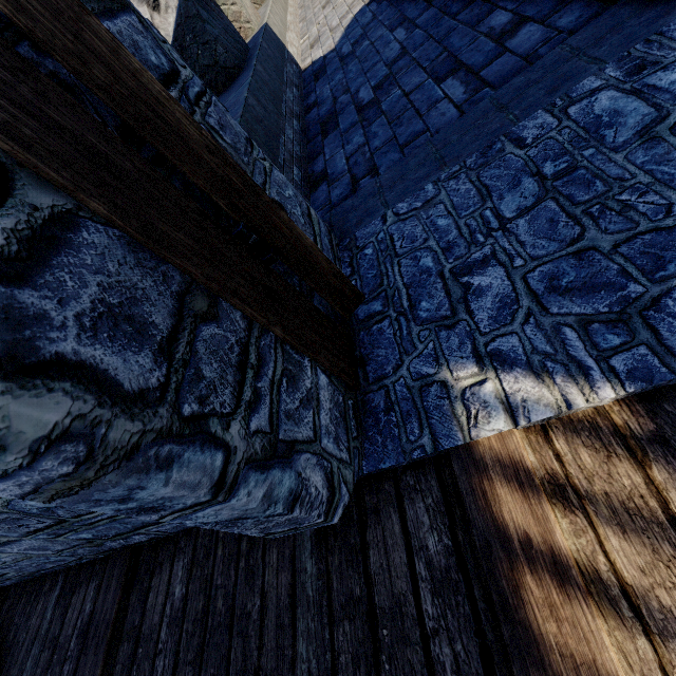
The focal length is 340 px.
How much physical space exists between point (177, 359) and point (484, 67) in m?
3.71

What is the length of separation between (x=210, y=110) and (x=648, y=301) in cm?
246

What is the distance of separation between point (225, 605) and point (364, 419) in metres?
1.34

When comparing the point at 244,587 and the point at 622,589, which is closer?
the point at 622,589

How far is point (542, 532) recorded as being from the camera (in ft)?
4.09

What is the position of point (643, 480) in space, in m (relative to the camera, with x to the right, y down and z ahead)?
(1.07, 0.50, 1.18)

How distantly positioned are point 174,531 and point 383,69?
5.65 m

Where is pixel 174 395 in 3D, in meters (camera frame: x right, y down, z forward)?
(-0.48, 0.17, 1.00)

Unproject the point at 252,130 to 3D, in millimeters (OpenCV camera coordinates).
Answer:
(-842, -2056, 3348)

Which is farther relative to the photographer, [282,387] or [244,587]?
[244,587]

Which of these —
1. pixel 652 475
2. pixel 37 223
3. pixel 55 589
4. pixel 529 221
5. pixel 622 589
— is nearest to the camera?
pixel 37 223

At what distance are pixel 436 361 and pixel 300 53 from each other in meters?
9.58

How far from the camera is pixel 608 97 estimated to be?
201 cm

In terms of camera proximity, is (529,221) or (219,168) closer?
(219,168)

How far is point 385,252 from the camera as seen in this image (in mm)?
2566

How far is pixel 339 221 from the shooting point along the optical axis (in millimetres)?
3188

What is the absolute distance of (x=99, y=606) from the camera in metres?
2.58

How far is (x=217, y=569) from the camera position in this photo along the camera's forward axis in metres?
2.12

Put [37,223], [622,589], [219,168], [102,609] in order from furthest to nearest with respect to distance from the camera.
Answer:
1. [102,609]
2. [219,168]
3. [622,589]
4. [37,223]

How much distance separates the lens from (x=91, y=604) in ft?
8.89

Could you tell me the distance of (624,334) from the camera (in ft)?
4.54

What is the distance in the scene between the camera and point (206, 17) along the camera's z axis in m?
4.52

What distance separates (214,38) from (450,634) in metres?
6.45
